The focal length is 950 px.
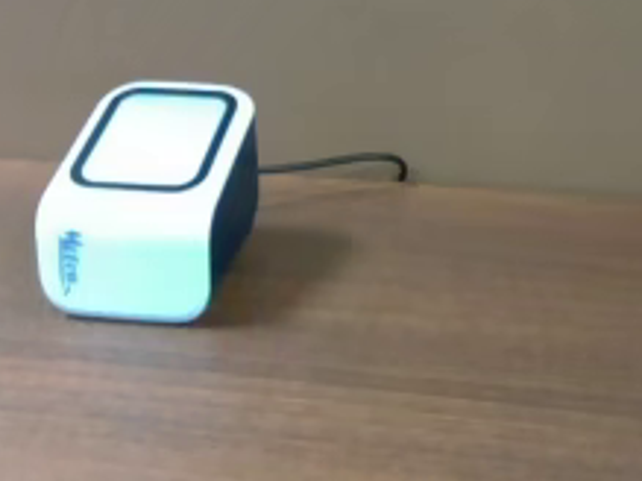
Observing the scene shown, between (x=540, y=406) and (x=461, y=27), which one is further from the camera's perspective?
(x=461, y=27)

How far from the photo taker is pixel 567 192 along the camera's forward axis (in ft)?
2.021

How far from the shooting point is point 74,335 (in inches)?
19.45

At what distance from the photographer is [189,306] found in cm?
48.8

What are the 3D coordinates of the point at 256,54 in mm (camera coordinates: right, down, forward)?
(-39, -121, 631)

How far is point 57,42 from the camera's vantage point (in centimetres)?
66.5

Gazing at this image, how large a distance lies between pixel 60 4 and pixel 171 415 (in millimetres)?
335

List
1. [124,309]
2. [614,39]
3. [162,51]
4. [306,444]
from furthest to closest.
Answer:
[162,51], [614,39], [124,309], [306,444]

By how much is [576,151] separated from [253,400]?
0.287 metres

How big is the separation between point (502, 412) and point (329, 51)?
293 millimetres

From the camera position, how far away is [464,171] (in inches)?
24.79

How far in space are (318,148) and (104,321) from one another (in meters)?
0.208

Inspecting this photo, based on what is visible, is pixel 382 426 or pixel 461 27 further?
pixel 461 27

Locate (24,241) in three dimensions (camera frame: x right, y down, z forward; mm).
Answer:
(-169, 0, 592)

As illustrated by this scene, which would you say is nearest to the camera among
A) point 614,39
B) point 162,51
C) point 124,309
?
point 124,309

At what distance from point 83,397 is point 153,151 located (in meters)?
0.134

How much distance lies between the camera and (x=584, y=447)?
38.8 cm

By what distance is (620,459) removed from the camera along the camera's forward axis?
0.379 meters

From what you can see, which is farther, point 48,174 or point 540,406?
point 48,174

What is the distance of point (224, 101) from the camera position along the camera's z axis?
0.535 meters

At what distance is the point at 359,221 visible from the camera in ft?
1.942

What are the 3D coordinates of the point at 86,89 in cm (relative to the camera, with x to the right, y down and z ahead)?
(-15.4, -10.3, 67.6)

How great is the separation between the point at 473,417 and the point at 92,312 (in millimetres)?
206
